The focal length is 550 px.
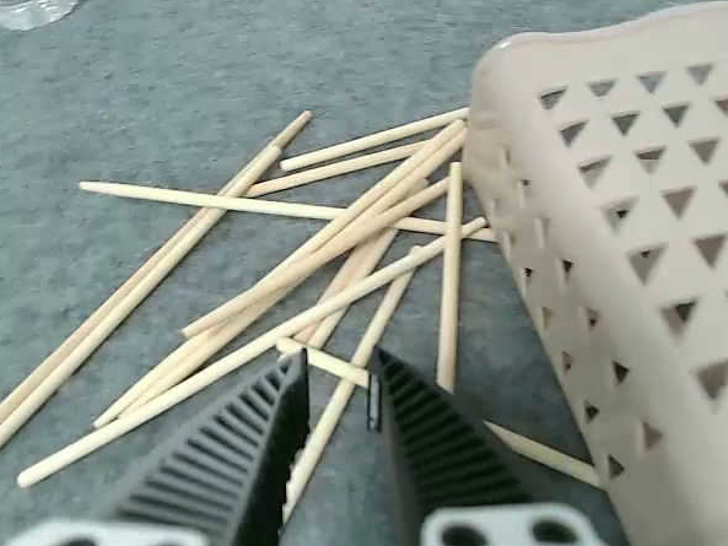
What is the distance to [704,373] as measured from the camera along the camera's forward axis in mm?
124

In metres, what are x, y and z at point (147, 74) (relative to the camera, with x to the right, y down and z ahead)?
(-0.132, -0.121, 0.336)

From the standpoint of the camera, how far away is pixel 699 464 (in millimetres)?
116

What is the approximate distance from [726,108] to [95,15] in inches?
15.22

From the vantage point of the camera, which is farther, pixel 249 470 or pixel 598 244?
pixel 598 244

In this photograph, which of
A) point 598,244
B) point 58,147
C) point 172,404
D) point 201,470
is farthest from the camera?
point 58,147

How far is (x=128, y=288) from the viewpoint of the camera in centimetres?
23.5

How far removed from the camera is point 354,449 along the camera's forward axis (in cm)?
19.0

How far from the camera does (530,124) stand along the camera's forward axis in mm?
169

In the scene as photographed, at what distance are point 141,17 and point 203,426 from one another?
36.1cm

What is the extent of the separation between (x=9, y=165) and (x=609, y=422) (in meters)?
0.309

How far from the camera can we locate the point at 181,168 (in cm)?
28.2

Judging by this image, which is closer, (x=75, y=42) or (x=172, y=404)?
(x=172, y=404)

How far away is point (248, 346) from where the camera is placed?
212mm

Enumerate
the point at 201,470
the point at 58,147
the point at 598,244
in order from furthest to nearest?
the point at 58,147 > the point at 598,244 > the point at 201,470

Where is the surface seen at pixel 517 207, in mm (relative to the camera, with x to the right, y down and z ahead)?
(52, -22, 188)

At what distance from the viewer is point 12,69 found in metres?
0.351

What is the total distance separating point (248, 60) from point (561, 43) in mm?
212

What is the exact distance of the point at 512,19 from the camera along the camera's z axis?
1.095ft

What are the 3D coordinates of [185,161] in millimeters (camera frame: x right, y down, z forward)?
(-92, -58, 285)

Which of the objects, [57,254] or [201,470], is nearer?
[201,470]

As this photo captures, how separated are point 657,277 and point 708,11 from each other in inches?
4.03

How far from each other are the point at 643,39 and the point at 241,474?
6.79 inches
